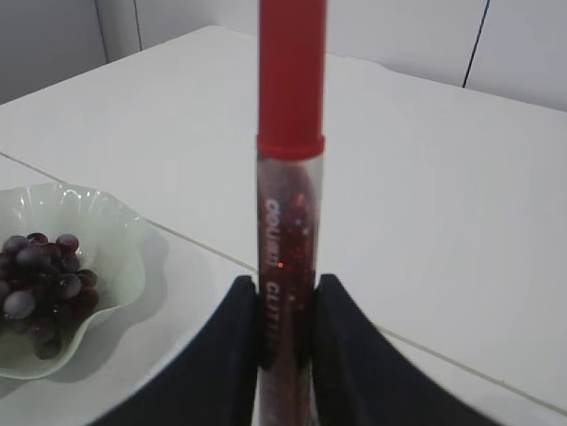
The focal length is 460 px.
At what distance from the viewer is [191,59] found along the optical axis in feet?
2.888

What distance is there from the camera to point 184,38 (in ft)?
3.203

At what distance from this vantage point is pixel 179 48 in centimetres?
92.5

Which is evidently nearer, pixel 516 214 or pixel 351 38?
pixel 516 214

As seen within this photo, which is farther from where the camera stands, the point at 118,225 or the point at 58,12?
the point at 58,12

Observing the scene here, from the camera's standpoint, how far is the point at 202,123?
68.2cm

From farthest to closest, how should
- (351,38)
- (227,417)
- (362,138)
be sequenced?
(351,38)
(362,138)
(227,417)

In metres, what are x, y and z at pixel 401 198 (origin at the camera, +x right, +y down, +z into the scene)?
(0.140, -0.017, 0.548)

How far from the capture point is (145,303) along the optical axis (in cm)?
41.7

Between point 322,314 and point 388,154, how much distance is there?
1.818ft

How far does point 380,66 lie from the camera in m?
0.881

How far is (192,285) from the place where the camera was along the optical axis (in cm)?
43.6

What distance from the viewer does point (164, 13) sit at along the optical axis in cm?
107.7

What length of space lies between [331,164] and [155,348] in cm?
32.5

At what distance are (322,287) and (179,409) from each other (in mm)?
49

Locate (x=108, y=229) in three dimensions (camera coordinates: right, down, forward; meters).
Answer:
(-0.166, 0.015, 0.444)

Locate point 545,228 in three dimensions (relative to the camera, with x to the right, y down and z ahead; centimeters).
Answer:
(28.8, 1.7, 51.1)

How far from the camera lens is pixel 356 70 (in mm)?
859

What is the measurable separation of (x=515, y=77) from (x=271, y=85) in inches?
32.89

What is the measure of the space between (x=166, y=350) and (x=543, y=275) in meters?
0.359

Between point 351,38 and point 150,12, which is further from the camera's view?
point 150,12

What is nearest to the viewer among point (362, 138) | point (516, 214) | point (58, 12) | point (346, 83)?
point (516, 214)

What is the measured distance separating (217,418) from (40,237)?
1.371 ft
